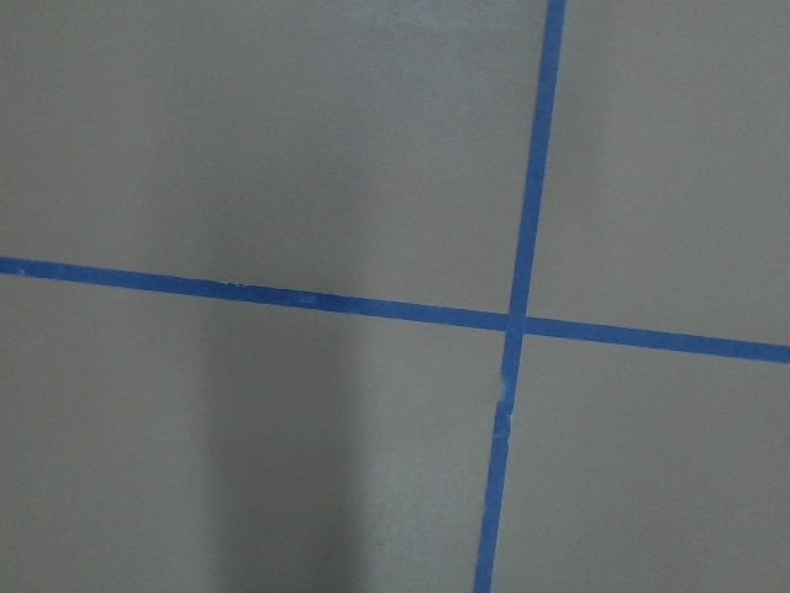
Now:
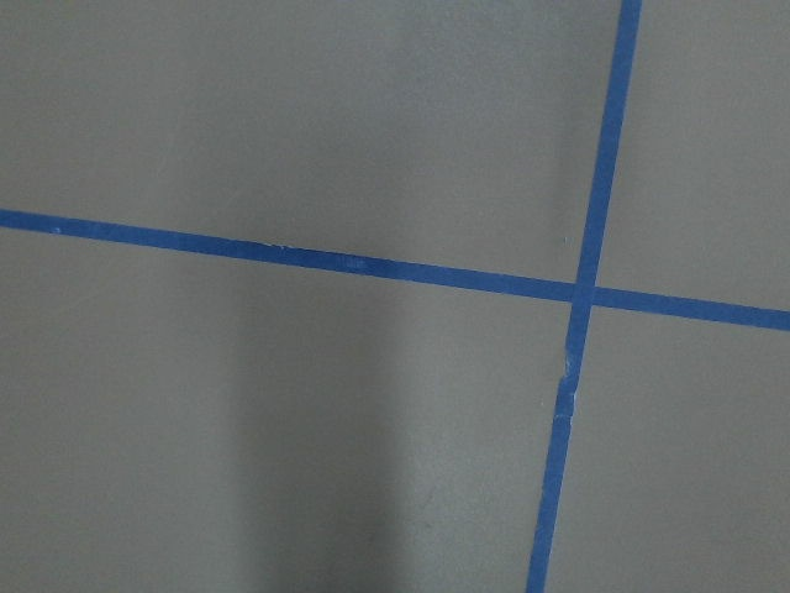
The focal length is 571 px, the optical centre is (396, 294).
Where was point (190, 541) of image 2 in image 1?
[152, 567]
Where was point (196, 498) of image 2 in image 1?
[158, 525]
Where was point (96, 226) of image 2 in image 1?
[60, 268]
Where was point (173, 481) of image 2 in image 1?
[135, 509]
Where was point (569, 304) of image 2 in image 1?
[503, 333]
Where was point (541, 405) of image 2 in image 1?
[480, 426]
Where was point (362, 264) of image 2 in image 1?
[313, 300]
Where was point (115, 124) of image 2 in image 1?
[78, 172]
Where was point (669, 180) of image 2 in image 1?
[588, 220]
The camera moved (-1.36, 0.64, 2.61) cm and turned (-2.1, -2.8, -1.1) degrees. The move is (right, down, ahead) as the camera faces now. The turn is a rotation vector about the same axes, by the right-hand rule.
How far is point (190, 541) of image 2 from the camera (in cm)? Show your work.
Same point in image 1: (152, 567)
Lens distortion: small
Corrected for the turn = (152, 567) rotated by (2.1, 2.8, 1.1) degrees = (183, 532)
Parallax in y = 532 - 541 = -9 px, too small to triangulate
Estimated depth: about 32.8 cm
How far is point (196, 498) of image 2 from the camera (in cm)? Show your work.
Same point in image 1: (158, 525)
Lens distortion: small
Corrected for the turn = (158, 525) rotated by (2.1, 2.8, 1.1) degrees = (189, 493)
Parallax in x = 189 - 196 = -7 px, too small to triangulate
Estimated depth: about 32.6 cm
